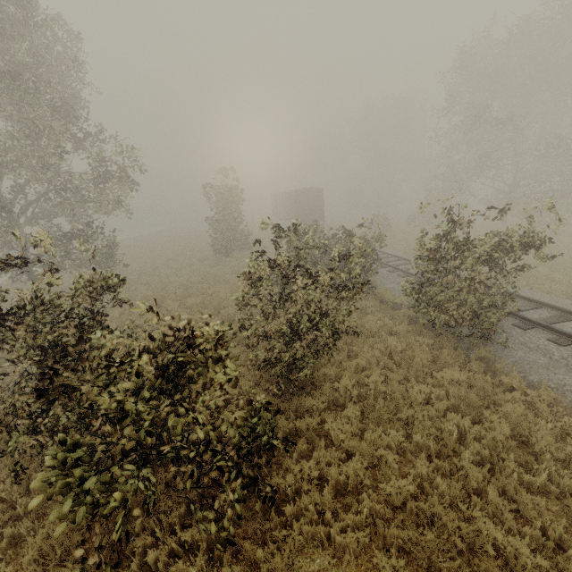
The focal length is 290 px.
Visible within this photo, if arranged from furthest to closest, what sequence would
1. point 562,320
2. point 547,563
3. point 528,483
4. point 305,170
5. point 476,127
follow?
point 305,170, point 476,127, point 562,320, point 528,483, point 547,563

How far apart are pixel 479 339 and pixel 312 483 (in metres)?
6.67

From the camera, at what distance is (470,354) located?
27.6 ft

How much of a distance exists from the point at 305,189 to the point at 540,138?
22.3 metres

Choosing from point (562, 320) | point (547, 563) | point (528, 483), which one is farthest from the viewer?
point (562, 320)

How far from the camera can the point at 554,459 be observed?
17.7 ft

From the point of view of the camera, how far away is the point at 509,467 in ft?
16.6

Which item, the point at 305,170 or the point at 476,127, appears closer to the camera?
the point at 476,127

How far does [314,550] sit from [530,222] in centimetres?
932

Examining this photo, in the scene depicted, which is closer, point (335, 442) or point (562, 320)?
point (335, 442)

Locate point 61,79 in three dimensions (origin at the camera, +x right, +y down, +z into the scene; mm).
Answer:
(-11095, -10169, 14117)

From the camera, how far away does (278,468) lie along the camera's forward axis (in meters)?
5.71

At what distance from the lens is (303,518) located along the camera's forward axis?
430cm

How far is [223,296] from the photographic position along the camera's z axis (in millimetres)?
15078

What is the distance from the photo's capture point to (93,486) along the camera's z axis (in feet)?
11.4

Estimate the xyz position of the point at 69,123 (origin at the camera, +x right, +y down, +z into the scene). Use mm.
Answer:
(-8857, -6629, 11688)

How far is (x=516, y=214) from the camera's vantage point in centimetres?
2395

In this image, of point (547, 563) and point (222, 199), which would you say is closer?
point (547, 563)

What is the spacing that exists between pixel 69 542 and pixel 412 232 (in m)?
31.3

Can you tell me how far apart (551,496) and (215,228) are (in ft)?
84.0

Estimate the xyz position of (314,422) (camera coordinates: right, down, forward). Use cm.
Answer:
(59, 286, 601)
